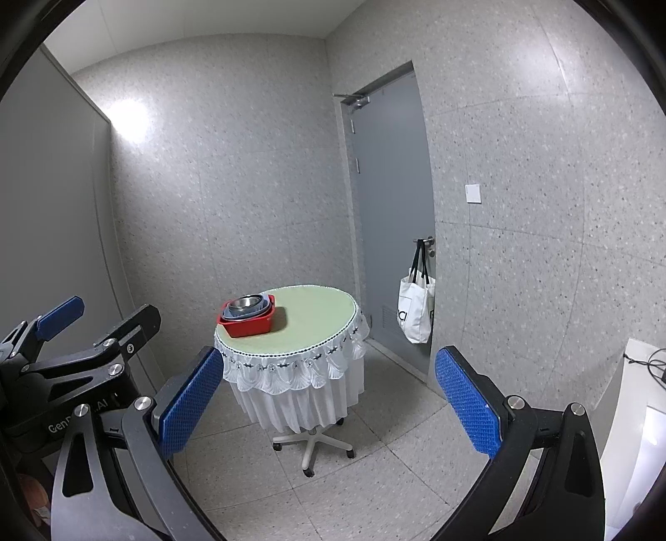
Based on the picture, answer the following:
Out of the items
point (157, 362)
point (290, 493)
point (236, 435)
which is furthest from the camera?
point (157, 362)

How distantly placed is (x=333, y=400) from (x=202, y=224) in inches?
54.16

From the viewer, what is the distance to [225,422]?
4.751 feet

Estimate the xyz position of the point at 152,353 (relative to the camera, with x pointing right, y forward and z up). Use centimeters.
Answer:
(-135.0, 157.1, -57.7)

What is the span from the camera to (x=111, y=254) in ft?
3.985

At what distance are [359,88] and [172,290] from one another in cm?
191.5

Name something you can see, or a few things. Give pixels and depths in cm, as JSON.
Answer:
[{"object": "red square basin", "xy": [249, 321], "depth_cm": 83.9}, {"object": "steel bowl", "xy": [246, 301], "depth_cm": 92.9}, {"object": "round green-topped table", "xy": [316, 316], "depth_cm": 96.6}]

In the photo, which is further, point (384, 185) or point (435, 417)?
point (384, 185)

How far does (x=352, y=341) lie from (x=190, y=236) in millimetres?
1317

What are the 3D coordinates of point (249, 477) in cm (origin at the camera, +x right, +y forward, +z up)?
(-43.2, 103.8, -108.4)

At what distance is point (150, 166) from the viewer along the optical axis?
1292 mm

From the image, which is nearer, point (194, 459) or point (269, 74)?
point (194, 459)

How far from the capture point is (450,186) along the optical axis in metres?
1.108

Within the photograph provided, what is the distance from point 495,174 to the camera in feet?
2.813

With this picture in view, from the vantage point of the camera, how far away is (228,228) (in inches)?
65.09

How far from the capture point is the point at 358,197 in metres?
1.979

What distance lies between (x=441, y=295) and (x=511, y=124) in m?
0.980

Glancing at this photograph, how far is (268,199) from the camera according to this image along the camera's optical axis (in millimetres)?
1731
